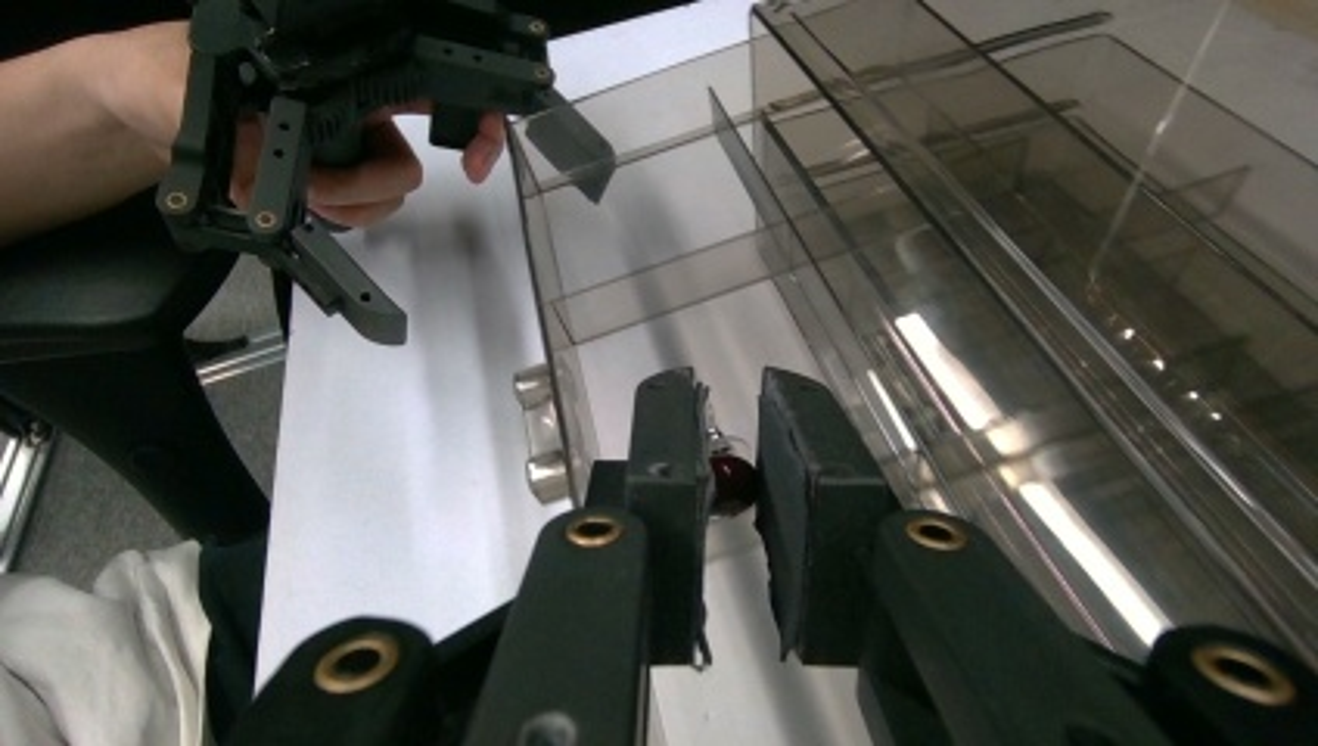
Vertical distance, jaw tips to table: 4 inches
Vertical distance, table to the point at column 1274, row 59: 0 inches
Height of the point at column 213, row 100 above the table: 5 inches
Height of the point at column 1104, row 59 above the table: 2 inches
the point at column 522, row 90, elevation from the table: 3 inches
